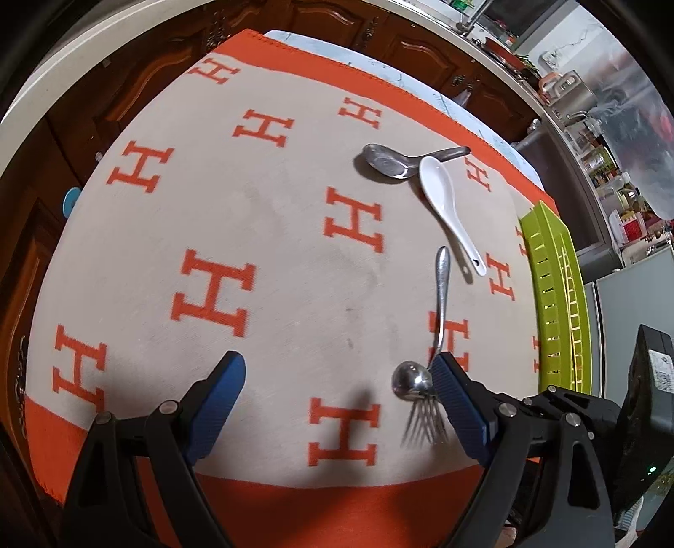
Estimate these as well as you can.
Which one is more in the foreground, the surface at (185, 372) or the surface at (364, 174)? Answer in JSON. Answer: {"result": "surface at (185, 372)"}
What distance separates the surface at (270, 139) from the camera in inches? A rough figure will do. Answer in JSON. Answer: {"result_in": 7}
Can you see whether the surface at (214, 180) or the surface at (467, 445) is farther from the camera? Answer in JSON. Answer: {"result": "surface at (214, 180)"}
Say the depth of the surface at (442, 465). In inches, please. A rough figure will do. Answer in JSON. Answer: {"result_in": 6}
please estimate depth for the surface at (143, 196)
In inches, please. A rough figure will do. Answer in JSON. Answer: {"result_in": 5}
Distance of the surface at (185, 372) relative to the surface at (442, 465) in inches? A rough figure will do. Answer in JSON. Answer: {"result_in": 8}
